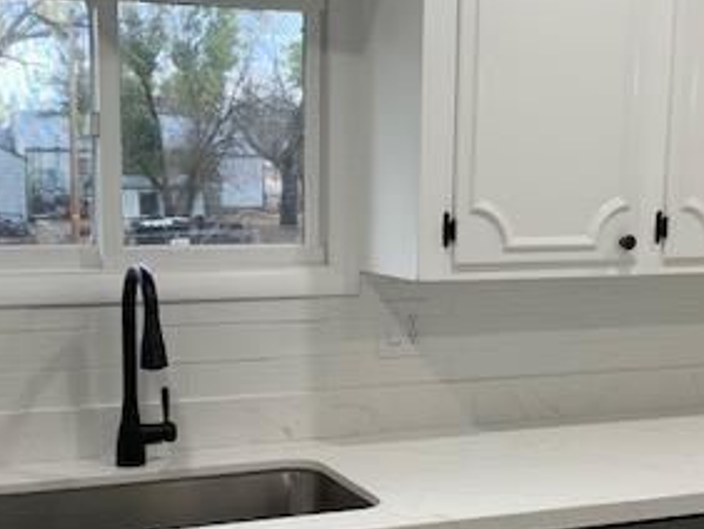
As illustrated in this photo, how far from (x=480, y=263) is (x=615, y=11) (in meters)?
0.57

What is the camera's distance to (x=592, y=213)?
2.33m

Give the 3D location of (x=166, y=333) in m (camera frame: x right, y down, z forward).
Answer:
(-0.38, 0.14, 2.37)

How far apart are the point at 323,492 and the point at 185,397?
0.35m

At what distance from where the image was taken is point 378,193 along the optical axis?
2.44 m

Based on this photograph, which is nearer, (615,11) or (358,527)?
(358,527)

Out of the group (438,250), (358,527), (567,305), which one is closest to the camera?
(358,527)

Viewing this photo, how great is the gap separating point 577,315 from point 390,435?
0.54m

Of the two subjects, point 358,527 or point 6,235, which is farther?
point 6,235

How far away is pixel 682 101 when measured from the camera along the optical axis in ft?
7.82

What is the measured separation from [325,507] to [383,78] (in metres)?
0.88

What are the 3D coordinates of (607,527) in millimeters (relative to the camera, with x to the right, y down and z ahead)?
(452, 465, 1998)

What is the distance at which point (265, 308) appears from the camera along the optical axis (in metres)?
2.45

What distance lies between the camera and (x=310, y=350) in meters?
2.48

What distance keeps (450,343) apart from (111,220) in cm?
79

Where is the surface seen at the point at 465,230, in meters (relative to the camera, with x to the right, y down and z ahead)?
(0.22, -0.06, 2.25)

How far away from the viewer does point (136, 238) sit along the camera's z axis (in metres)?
2.41

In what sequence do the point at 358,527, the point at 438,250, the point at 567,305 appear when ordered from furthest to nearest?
the point at 567,305 > the point at 438,250 > the point at 358,527

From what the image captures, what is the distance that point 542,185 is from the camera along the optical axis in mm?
2296

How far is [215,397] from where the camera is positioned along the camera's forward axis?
241 cm

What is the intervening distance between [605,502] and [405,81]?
0.90 m

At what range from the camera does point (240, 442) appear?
2.43m
